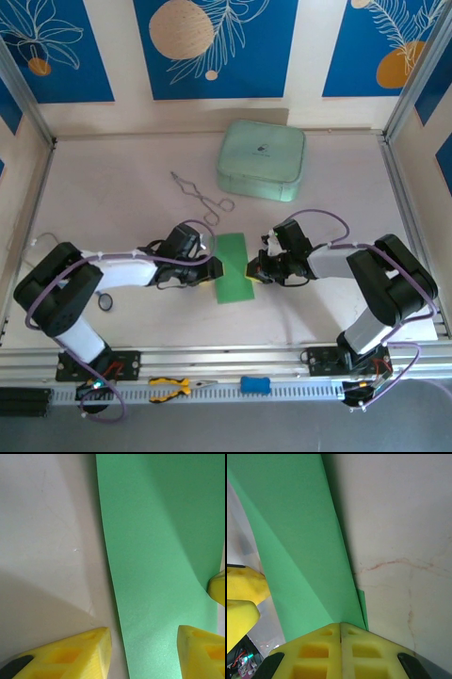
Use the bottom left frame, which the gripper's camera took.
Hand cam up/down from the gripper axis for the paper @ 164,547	up
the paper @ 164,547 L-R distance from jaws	0.011 meters to the right
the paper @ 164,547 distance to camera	0.104 meters
